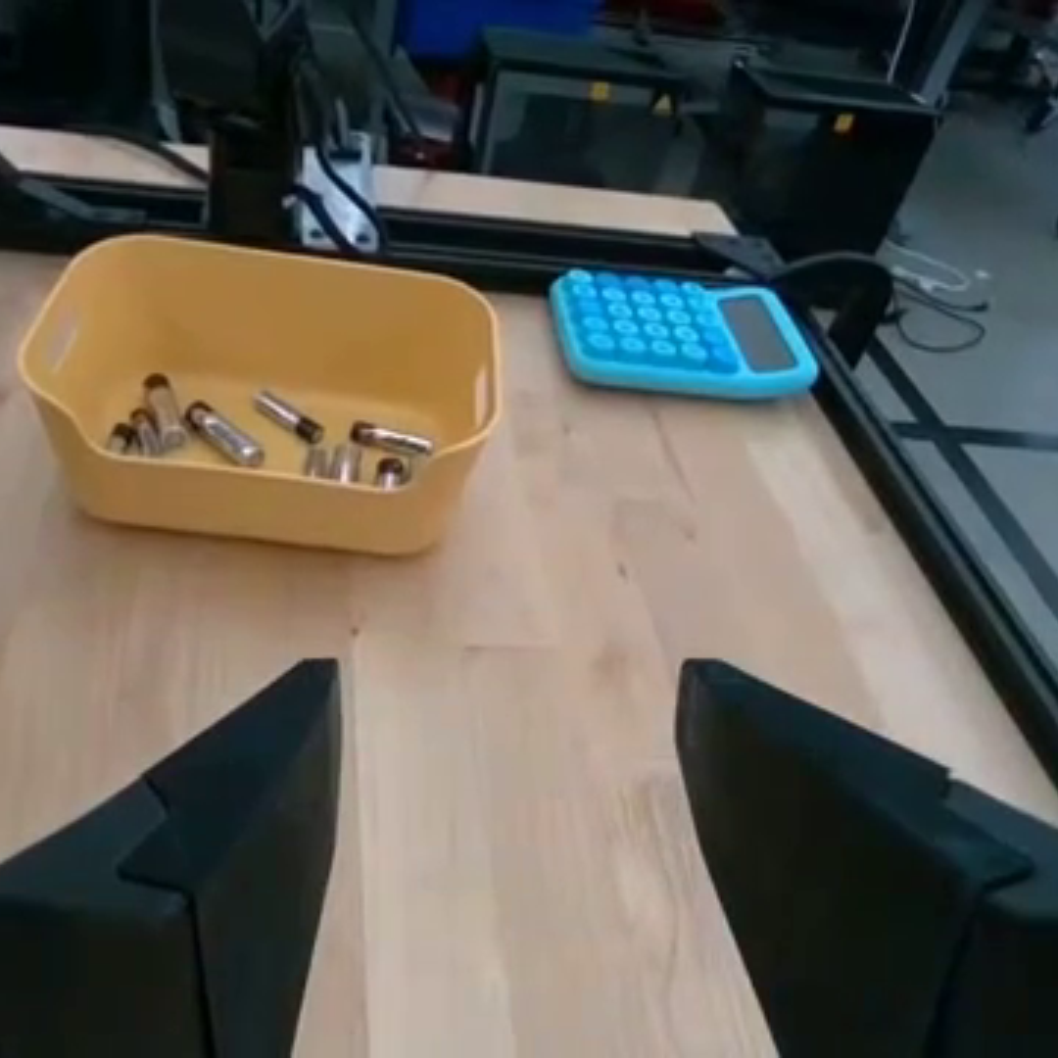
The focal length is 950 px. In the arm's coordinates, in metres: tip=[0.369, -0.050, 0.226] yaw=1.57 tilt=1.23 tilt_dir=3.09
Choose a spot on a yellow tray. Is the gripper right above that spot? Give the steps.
Yellow tray: at (348, 336)
Going straight down, the gripper lands: below the image
Gap right in the image ≈ -0.028 m
Gap up in the image ≈ 0.387 m
Image right, in the arm's axes = (cos(yaw), sin(yaw)) = (cos(1.57), sin(1.57)) = (0.001, 1.000)
Image up, in the arm's axes = (-sin(yaw), cos(yaw)) = (-1.000, 0.001)
Move = gap right × image right + gap up × image up = -0.028 × (0.001, 1.000) + 0.387 × (-1.000, 0.001) = (-0.387, -0.028) m
Goal = tip + move = (0.369, -0.050) + (-0.387, -0.028) = (-0.018, -0.078) m
Length of the move = √((-0.387)² + (-0.028)²) = 0.388 m
Lined up (within 0.02 m)? 0.388 ≥ 0.02, so no
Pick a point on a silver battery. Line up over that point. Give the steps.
Silver battery: at (230, 442)
Going straight down, the gripper lands: below the image
Gap right in the image ≈ -0.082 m
Gap up in the image ≈ 0.331 m
Image right, in the arm's axes = (cos(yaw), sin(yaw)) = (cos(1.57), sin(1.57)) = (0.001, 1.000)
Image up, in the arm's axes = (-sin(yaw), cos(yaw)) = (-1.000, 0.001)
Move = gap right × image right + gap up × image up = -0.082 × (0.001, 1.000) + 0.331 × (-1.000, 0.001) = (-0.331, -0.082) m
Goal = tip + move = (0.369, -0.050) + (-0.331, -0.082) = (0.038, -0.132) m
Length of the move = √((-0.331)² + (-0.082)²) = 0.341 m
Lined up before moving (within 0.02 m)? 0.341 ≥ 0.02, so no
